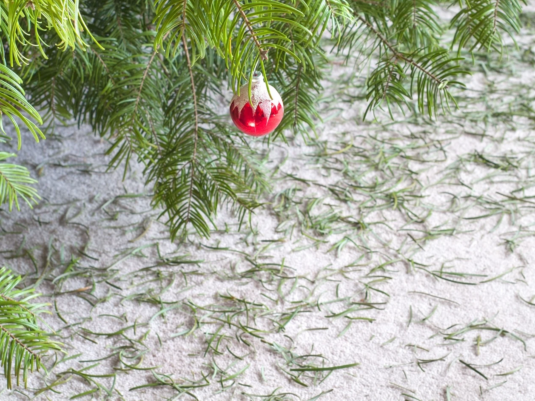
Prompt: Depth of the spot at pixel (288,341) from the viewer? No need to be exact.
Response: About 97 cm.

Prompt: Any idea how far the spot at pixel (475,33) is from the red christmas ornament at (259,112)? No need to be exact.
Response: About 20 cm.

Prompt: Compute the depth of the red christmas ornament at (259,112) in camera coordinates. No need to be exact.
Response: About 71 cm.

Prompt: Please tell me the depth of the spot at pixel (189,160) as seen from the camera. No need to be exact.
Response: About 86 cm.

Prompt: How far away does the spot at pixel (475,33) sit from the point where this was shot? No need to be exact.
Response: About 73 cm.

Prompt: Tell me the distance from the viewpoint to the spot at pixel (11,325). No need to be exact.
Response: About 69 cm.

